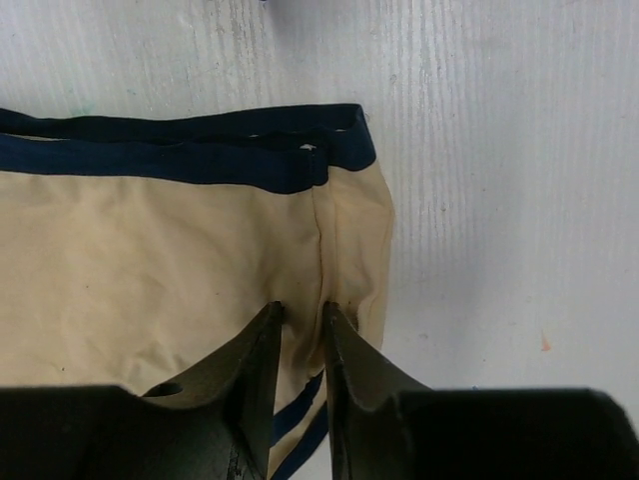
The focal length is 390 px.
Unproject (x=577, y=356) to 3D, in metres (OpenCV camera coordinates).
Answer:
(0.108, 0.049, 0.165)

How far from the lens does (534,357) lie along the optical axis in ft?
0.543

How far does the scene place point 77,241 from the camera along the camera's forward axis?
0.145 meters

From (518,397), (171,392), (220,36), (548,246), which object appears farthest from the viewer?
(548,246)

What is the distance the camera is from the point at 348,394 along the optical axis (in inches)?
2.70

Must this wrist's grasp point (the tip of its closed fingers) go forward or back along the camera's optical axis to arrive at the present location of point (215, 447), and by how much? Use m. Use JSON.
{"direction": "back", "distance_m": 0.095}

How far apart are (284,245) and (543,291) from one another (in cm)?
10.6

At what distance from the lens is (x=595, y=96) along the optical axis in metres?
0.135

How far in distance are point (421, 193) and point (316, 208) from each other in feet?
0.131

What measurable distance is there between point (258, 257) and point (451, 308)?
0.266 ft

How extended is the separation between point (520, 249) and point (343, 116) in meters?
0.086

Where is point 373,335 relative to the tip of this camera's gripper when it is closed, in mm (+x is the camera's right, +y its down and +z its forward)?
(27, 12, 6)

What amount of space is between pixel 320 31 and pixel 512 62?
6.6cm

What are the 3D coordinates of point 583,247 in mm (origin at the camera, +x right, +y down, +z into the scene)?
(101, 2, 151)

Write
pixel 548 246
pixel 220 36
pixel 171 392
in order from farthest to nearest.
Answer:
pixel 548 246, pixel 220 36, pixel 171 392

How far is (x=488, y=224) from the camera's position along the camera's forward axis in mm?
149

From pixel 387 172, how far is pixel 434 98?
30 mm

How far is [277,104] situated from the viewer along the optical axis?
136 millimetres

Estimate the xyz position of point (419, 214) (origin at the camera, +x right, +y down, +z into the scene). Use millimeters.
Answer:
(36, -11, 148)

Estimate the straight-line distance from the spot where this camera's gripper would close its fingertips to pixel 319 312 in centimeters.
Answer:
0.9

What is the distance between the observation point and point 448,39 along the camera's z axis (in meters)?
0.130

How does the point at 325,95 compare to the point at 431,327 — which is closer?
the point at 325,95

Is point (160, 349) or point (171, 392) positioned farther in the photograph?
point (160, 349)

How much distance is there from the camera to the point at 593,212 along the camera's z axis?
0.483 ft

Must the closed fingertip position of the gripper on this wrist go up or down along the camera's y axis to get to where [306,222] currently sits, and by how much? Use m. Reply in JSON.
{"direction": "up", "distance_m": 0.032}

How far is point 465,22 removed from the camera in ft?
0.422

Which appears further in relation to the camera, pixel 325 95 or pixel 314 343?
pixel 314 343
